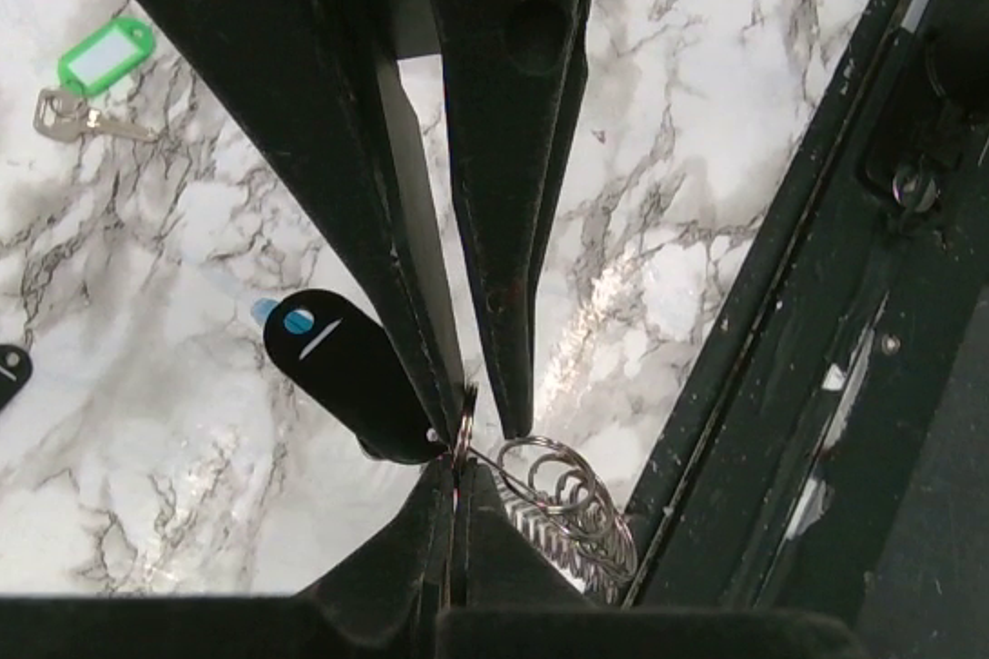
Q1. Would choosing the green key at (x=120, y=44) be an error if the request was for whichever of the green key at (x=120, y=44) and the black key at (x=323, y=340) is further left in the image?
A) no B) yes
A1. A

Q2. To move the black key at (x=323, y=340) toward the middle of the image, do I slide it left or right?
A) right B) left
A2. A

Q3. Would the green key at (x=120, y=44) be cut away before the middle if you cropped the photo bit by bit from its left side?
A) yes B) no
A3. A

